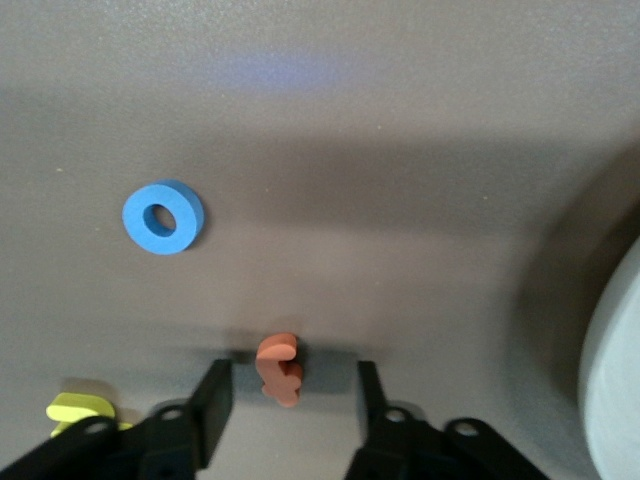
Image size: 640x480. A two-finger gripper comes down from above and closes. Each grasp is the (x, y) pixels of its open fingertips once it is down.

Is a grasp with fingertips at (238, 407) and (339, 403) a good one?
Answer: No

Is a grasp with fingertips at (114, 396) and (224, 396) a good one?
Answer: No

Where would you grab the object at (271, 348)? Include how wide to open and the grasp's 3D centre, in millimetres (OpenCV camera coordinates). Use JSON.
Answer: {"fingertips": [[235, 371], [328, 366]], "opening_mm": 38, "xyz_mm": [-17, 52, 157]}

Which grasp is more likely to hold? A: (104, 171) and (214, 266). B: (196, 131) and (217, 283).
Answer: A

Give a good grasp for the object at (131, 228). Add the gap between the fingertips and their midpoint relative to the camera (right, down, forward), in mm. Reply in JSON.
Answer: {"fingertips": [[117, 160], [212, 264]], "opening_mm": 47, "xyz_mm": [-54, -9, 134]}

